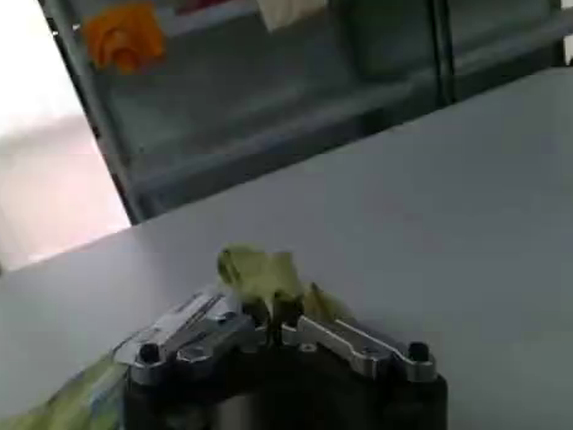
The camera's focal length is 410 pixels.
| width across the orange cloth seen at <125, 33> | 18.9 centimeters |
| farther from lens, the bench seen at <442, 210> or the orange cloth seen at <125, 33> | The orange cloth |
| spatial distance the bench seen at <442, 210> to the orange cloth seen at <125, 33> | 88.8 centimeters |
